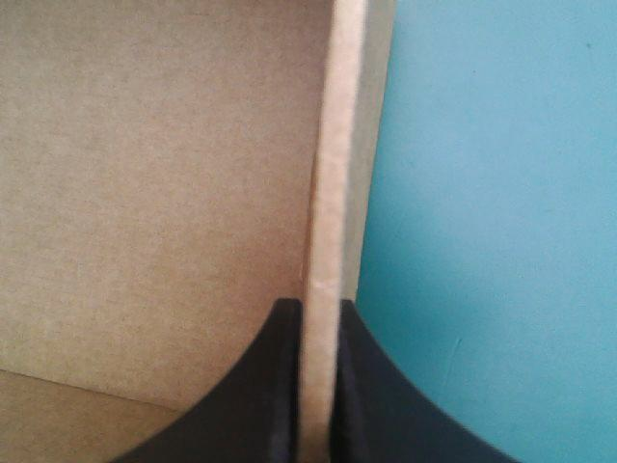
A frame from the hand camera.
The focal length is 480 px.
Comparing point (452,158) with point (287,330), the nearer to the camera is point (287,330).
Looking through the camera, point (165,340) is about 19.3 centimetres away.
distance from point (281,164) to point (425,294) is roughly 7.8 centimetres
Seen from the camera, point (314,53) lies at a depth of 18.6 centimetres.
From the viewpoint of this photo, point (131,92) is 19.5 centimetres away.
